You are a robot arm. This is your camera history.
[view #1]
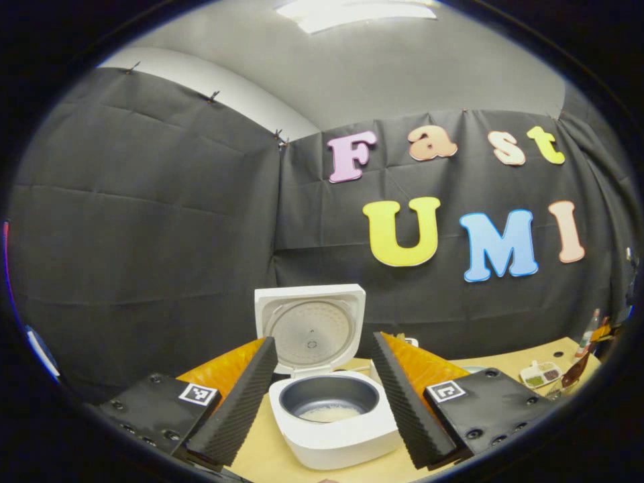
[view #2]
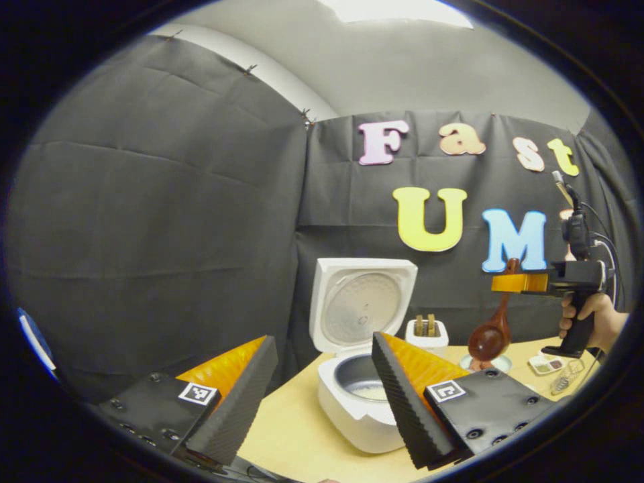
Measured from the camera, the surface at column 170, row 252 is six hundred fifteen millimetres away.
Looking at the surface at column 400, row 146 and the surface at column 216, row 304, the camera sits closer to the surface at column 216, row 304.
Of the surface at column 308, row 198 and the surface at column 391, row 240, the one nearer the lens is the surface at column 391, row 240.
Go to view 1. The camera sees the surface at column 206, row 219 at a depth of eight hundred sixty-eight millimetres.
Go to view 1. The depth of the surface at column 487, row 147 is seven hundred thirty-seven millimetres.
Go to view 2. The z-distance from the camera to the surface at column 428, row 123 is one thousand twenty-five millimetres.
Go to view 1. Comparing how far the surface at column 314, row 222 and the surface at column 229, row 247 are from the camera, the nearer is the surface at column 229, row 247.
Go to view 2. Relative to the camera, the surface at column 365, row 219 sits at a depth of one thousand one hundred fifty-two millimetres.
